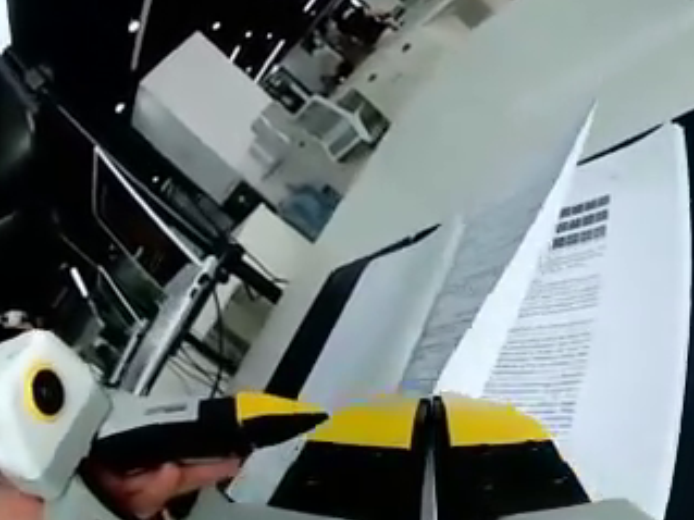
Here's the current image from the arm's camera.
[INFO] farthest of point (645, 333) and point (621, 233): Point (621, 233).
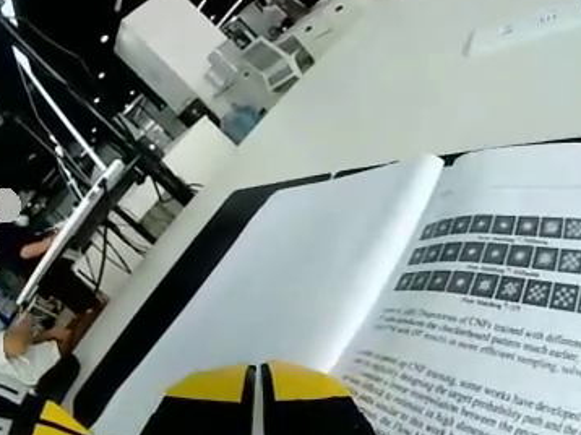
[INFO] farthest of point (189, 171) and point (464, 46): Point (189, 171).
